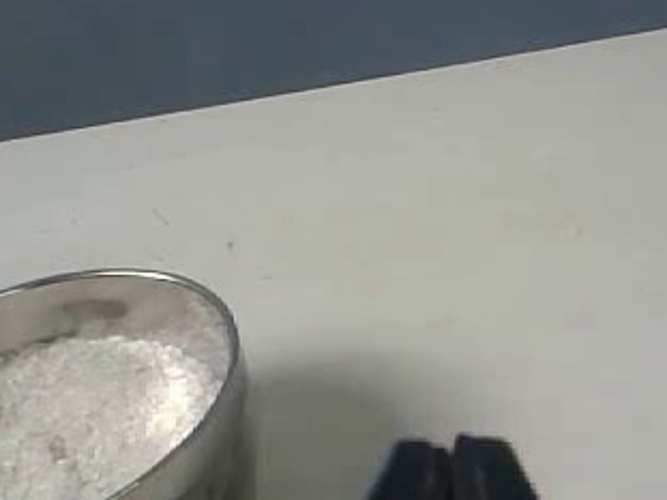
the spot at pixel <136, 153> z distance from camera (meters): 0.677
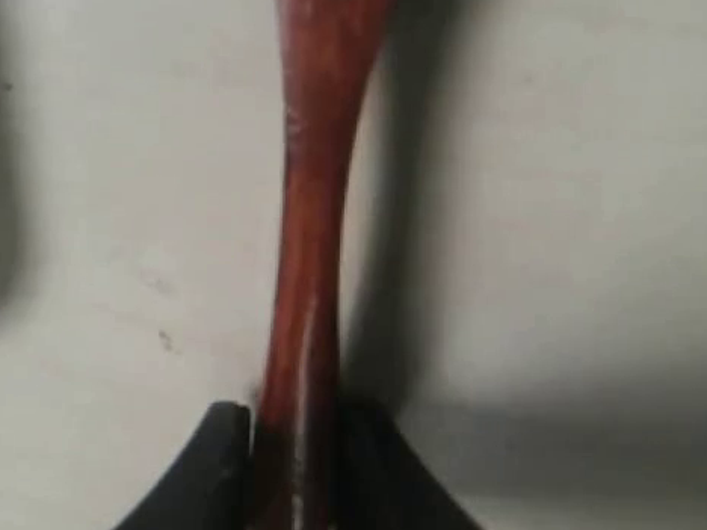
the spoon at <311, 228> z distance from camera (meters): 0.090
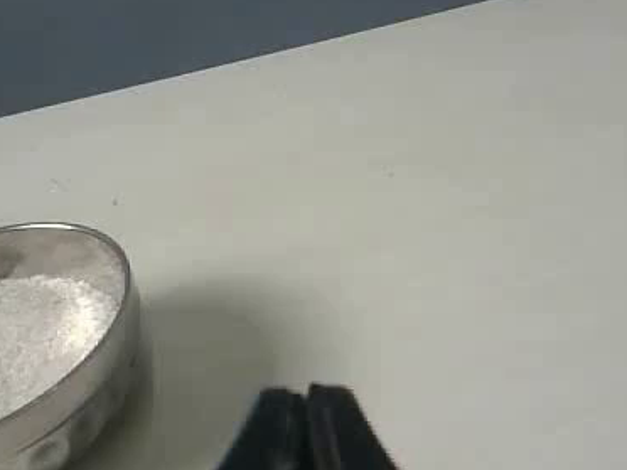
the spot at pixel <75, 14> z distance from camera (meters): 0.873
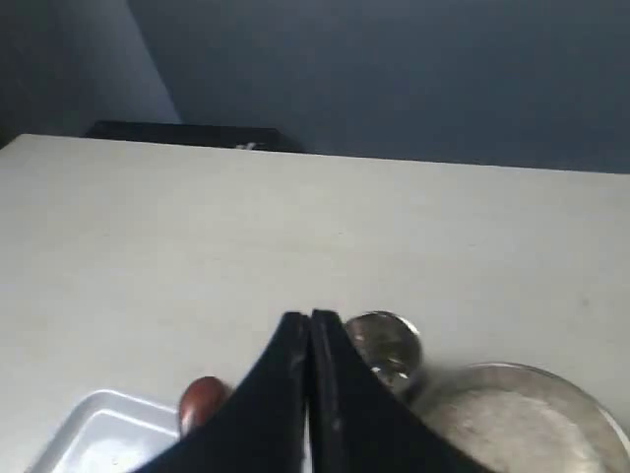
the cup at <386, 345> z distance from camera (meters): 0.374
